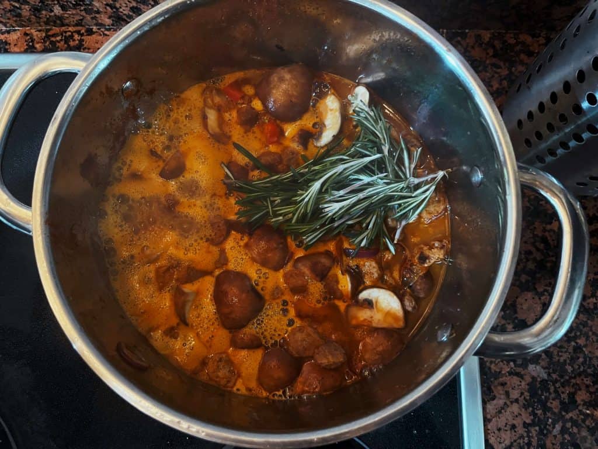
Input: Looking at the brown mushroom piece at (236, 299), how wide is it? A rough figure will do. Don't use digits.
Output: Three centimetres
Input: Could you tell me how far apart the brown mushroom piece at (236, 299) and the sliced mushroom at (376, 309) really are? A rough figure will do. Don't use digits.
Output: Eight centimetres
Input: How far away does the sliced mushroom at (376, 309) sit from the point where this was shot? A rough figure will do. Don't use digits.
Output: Thirty-five centimetres
